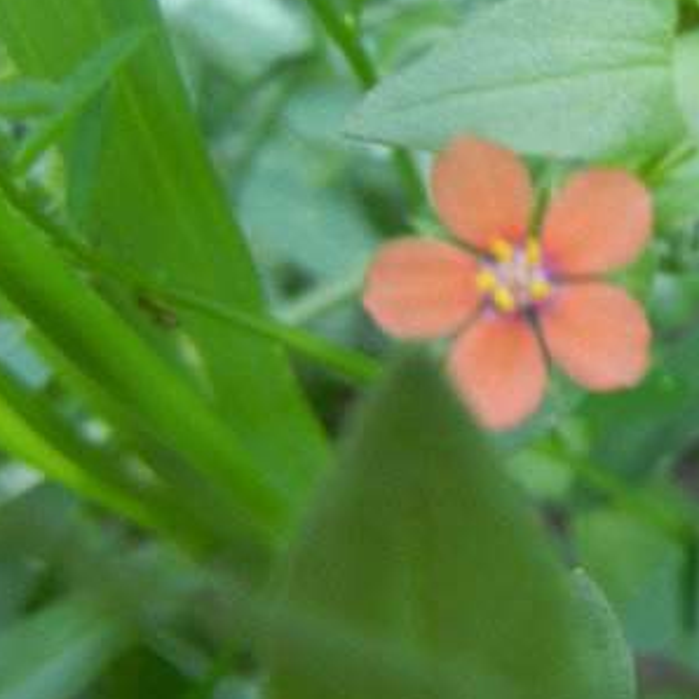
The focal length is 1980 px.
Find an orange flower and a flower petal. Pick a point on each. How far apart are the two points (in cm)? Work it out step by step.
Orange flower: pixel (519, 280), depth ≈ 8.7 cm
Flower petal: pixel (596, 224), depth ≈ 8.3 cm
Gap across the image ≈ 0.4 cm
Depth gap = 8.7 − 8.3 = 0.4 cm
Straight-line distance = √(gap across the image² + depth gap²) = √(0.4² + 0.4²) = 0.6 cm
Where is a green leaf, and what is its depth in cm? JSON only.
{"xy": [545, 71], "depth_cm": 8.3}
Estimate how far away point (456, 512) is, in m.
0.067
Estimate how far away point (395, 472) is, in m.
0.066
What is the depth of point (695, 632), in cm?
10.6
